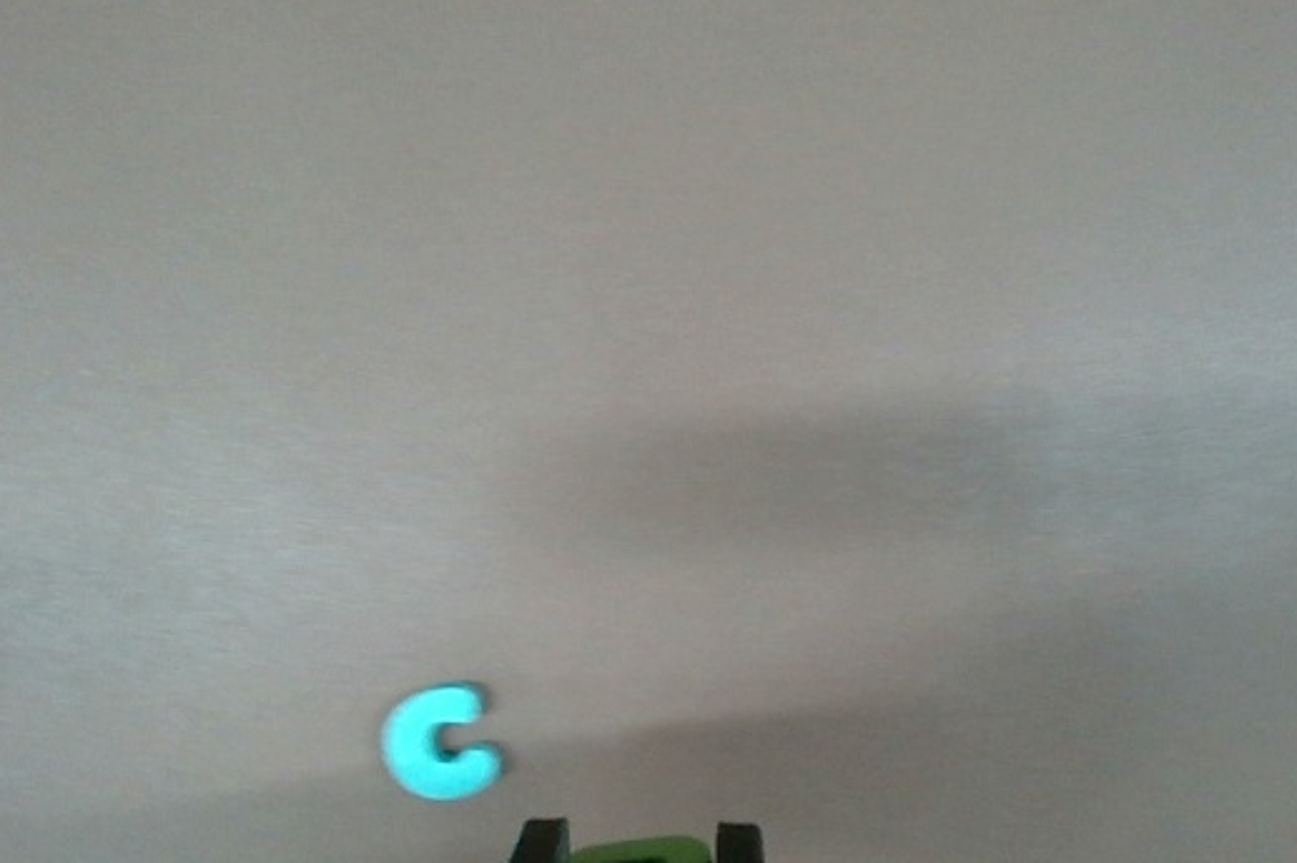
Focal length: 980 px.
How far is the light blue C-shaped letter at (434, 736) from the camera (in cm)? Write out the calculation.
Physical size ~ 2.4 cm
Edges: (420, 694), (456, 798)
Size in the image = sqrt((456 - 420)**2 + (798 - 694)**2) = 110 px
Distance = focal length * physical size / size in the image = 980 * 2.4 / 110 = 21.4 cm
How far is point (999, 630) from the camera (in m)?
0.233
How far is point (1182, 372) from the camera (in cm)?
23.6
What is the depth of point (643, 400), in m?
0.223
